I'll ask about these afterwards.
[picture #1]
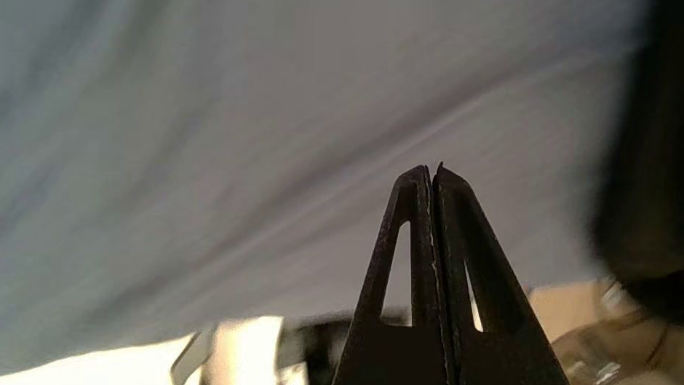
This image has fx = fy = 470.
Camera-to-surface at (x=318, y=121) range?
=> 218 millimetres, roughly.
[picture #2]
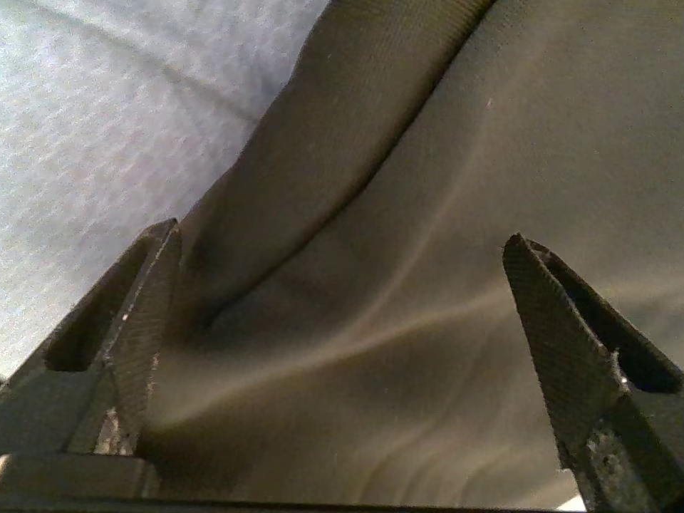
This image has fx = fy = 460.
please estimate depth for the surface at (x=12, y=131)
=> The camera is 123 millimetres from the surface at (x=12, y=131).
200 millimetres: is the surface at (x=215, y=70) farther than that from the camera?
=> no
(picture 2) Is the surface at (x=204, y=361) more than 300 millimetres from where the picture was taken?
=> no
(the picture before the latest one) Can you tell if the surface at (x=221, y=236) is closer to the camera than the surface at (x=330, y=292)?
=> yes
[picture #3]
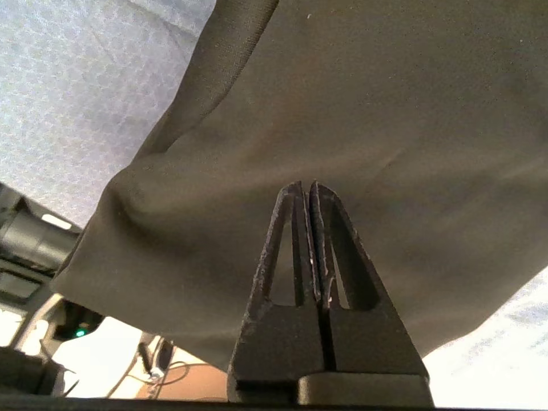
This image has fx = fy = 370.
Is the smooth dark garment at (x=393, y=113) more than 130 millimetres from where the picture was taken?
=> yes
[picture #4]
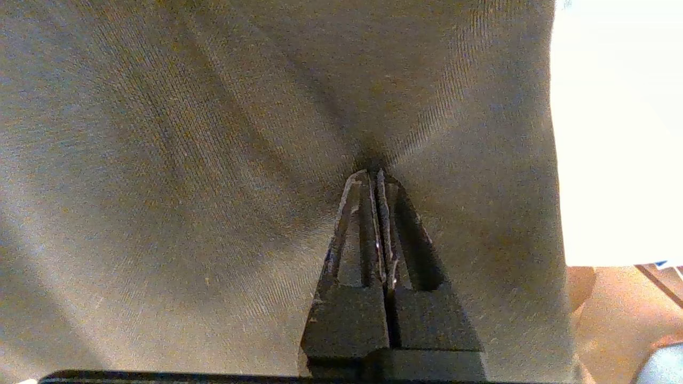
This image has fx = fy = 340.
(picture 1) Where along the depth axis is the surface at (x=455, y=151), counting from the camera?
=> About 247 millimetres.
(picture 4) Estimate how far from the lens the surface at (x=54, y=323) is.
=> 162 millimetres.
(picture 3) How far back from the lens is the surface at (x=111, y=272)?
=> Around 180 millimetres.
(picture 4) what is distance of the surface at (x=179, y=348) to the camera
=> It's roughly 158 millimetres from the lens.
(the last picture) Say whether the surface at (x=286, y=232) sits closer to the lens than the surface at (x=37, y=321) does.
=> yes
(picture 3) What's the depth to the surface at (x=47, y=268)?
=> Looks like 739 millimetres.
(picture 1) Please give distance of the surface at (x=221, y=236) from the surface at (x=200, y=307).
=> It comes to 41 millimetres.
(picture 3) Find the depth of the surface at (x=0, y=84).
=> Depth: 197 millimetres.
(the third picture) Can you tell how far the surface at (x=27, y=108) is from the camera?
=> Somewhere near 205 millimetres.
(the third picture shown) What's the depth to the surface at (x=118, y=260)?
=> Looks like 178 millimetres.
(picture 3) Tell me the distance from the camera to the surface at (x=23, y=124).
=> Roughly 209 millimetres.
